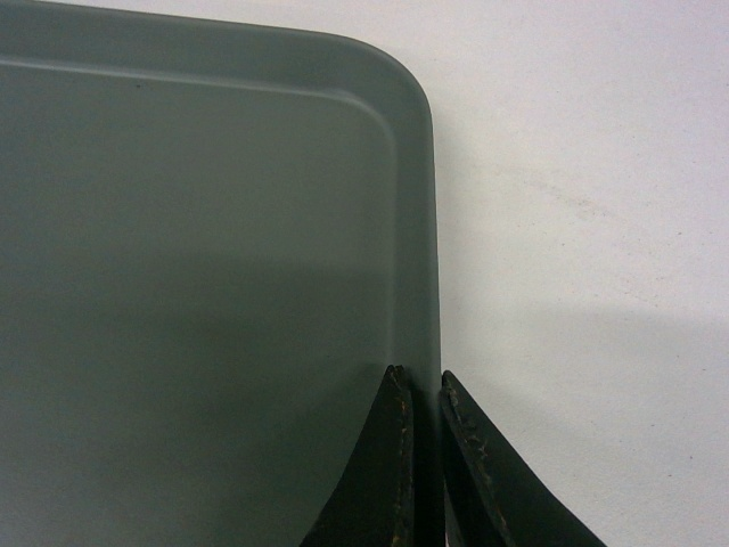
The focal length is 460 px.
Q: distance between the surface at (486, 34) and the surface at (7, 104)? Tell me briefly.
Around 16.9 centimeters.

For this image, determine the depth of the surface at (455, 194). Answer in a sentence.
Its depth is about 13.9 centimeters.

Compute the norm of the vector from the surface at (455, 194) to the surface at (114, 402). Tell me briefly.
Just about 10.5 centimeters.

